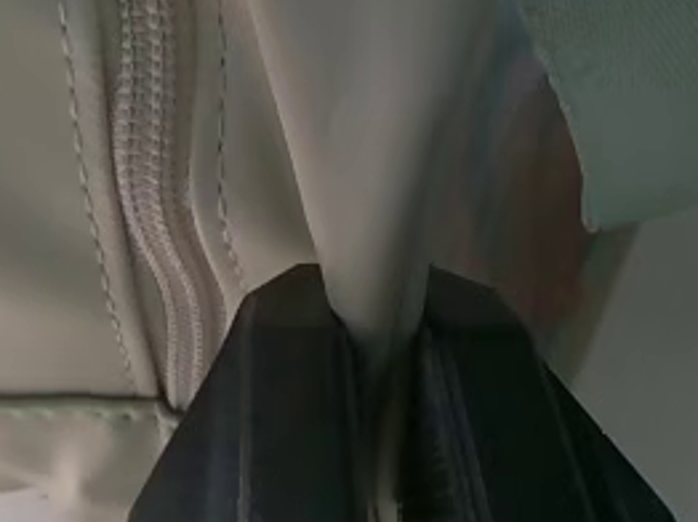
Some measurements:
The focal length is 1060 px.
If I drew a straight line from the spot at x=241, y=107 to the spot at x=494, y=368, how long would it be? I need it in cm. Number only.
3.7

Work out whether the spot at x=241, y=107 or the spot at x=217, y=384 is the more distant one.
spot at x=241, y=107

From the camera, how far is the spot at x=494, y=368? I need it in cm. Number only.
7.5

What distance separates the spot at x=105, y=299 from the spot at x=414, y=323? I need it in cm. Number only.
4.8

